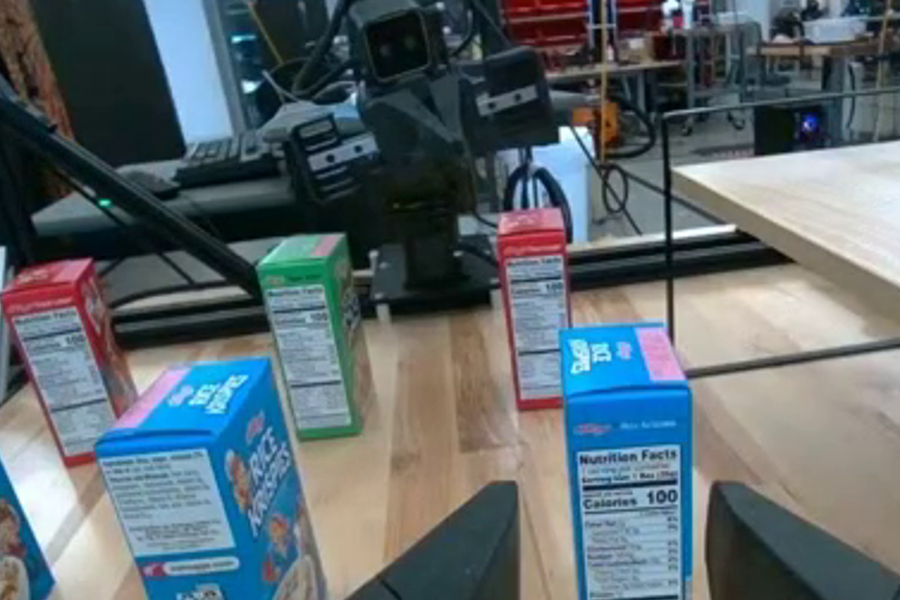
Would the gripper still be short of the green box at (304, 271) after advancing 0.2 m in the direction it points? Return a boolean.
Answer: True
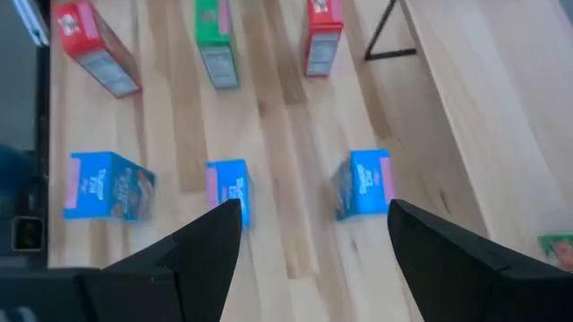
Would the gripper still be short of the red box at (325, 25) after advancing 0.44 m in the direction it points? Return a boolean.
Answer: False
